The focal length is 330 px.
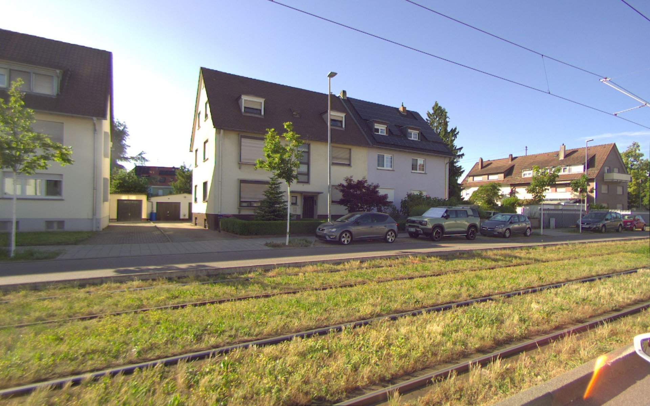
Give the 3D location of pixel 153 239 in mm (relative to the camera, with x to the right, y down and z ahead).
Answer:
(-7753, 1448, 14886)

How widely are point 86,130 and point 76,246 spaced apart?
939 centimetres

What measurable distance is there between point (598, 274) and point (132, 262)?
37.8ft

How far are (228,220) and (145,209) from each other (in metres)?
23.5

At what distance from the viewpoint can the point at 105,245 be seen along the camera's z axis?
12.3 meters

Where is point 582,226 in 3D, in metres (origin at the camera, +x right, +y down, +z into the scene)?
(22.34, 1.81, 29.21)

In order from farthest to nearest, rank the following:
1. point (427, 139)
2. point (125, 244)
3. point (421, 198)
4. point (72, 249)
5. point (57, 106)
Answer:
point (427, 139) → point (421, 198) → point (57, 106) → point (125, 244) → point (72, 249)

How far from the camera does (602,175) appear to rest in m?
50.3

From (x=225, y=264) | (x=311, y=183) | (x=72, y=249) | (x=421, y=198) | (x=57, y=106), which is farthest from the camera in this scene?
(x=311, y=183)

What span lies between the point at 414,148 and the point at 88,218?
79.3 feet

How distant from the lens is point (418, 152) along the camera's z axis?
30.7 meters

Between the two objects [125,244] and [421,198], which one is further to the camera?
[421,198]

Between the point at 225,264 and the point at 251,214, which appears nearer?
the point at 225,264

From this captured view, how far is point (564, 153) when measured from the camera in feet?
182

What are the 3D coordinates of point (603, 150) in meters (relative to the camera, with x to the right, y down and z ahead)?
(42.09, -8.03, 50.85)

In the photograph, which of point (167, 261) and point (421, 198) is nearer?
point (167, 261)

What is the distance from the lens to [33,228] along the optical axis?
1705 cm

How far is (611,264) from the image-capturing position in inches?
367

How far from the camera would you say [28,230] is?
50.1 feet

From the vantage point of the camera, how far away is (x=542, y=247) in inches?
506

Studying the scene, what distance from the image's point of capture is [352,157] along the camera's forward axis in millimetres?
26974

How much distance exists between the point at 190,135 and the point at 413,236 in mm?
21275

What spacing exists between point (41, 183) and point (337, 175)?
1799 cm
